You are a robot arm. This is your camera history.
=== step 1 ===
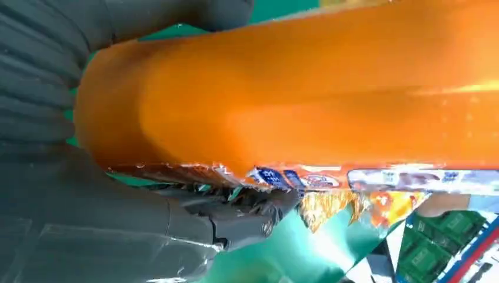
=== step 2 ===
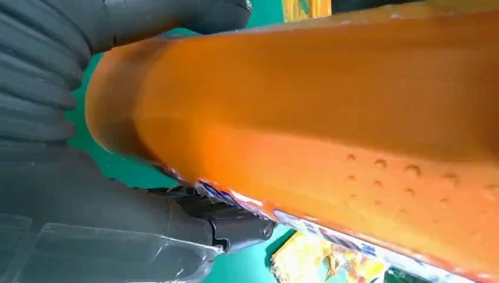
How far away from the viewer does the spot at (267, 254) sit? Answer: 0.38 meters
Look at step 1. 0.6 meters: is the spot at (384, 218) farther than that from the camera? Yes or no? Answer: no
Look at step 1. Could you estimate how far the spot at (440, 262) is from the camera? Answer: 2.19 meters
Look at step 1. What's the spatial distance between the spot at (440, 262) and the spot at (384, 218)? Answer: 2.35 meters
